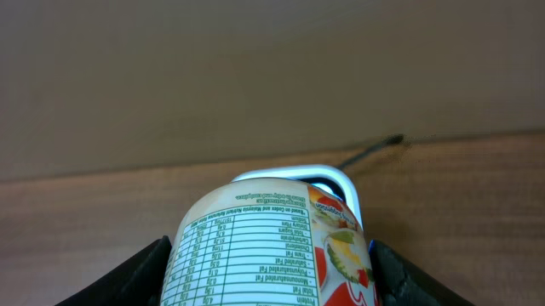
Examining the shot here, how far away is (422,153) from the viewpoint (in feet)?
0.933

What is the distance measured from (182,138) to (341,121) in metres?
0.164

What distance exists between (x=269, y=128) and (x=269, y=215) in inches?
8.19

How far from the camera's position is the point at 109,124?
279 mm

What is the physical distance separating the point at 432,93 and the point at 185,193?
26.4 centimetres

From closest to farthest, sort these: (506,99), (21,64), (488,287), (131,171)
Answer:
(488,287), (21,64), (506,99), (131,171)

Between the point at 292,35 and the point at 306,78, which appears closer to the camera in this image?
the point at 292,35

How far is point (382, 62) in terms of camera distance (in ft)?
0.715

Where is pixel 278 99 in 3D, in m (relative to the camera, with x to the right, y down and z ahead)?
(0.007, -0.048, 0.249)

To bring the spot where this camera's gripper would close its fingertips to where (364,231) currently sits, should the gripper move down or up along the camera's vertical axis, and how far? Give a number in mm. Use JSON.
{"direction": "down", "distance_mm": 36}

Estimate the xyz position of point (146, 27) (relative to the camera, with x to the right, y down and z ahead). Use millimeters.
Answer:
(-90, -91, 200)

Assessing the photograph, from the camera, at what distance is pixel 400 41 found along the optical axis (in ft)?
0.669

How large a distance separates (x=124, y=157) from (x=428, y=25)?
324mm

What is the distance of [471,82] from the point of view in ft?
0.761

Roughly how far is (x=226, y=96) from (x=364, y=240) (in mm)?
192

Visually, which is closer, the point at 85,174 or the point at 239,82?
the point at 239,82

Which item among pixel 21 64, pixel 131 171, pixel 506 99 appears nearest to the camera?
pixel 21 64

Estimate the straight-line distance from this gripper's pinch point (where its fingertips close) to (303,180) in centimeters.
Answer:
9.4

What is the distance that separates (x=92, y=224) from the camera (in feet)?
0.990

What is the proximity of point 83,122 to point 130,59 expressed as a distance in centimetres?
10.6

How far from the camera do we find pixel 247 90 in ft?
0.794

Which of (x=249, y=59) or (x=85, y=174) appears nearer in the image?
(x=249, y=59)

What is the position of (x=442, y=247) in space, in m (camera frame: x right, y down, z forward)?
(0.140, 0.078, 0.223)

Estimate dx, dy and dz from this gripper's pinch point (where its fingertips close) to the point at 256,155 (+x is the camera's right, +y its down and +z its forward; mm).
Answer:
(-15, -31, 217)

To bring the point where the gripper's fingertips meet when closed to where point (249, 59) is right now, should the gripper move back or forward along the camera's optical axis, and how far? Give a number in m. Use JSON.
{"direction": "forward", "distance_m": 0.124}

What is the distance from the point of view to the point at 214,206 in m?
0.083

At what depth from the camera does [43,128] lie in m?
0.285
